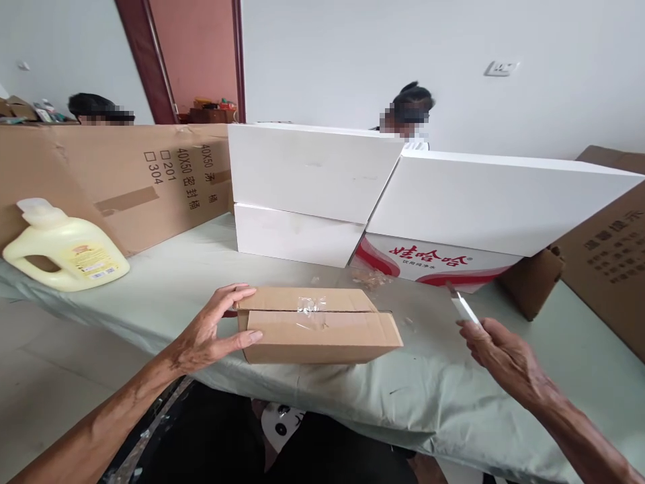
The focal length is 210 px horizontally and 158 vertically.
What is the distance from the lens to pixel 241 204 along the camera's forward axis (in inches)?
20.69

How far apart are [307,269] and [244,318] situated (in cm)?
36.7

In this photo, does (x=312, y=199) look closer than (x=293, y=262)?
Yes

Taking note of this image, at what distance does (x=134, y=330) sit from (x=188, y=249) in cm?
31.9

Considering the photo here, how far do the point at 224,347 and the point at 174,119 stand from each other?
2653 mm

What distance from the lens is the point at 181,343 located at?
0.23m

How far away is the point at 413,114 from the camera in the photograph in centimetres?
114.6

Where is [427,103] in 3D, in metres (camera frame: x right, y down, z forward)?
(0.464, -0.850, 1.114)

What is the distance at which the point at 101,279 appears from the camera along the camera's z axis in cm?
42.7

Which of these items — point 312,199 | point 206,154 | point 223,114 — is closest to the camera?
point 312,199

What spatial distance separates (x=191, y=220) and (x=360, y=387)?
2.585 ft

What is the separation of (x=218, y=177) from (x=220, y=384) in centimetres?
80.4

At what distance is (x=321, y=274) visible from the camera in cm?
62.8

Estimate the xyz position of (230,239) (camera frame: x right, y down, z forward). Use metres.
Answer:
(-0.329, -0.011, 0.702)

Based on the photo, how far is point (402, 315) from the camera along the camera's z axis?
21.99 inches

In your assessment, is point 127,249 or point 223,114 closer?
point 127,249

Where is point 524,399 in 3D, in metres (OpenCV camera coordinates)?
(0.222, 0.238, 0.290)

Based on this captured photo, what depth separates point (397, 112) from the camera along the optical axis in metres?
1.15

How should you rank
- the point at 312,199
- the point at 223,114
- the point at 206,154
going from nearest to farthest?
the point at 312,199, the point at 206,154, the point at 223,114

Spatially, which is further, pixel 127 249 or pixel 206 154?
pixel 206 154

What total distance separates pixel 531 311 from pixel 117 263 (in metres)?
1.03

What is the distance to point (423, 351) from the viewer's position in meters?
0.49

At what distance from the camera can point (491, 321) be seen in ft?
1.19
